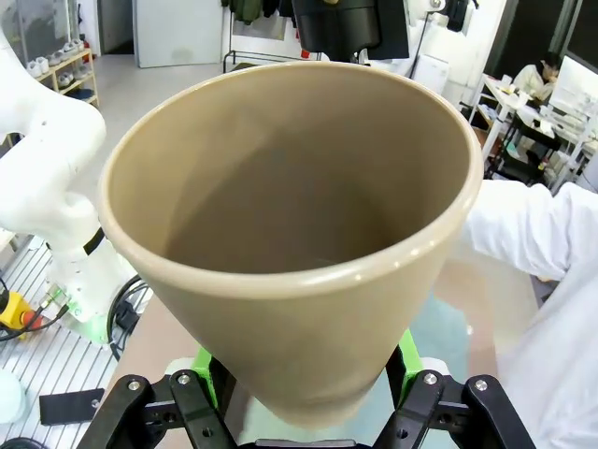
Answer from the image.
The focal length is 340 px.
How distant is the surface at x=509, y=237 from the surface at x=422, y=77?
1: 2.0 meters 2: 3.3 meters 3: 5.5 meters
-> 2: 3.3 meters
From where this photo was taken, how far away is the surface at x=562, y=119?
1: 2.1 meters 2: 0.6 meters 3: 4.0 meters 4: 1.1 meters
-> 1: 2.1 meters
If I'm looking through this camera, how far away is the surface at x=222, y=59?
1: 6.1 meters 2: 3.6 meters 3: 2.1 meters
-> 2: 3.6 meters
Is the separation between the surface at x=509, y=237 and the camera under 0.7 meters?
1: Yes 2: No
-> 1: Yes
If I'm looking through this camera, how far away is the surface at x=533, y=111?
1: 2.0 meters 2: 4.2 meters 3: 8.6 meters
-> 1: 2.0 meters
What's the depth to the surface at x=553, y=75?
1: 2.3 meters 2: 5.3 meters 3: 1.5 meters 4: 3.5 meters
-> 1: 2.3 meters
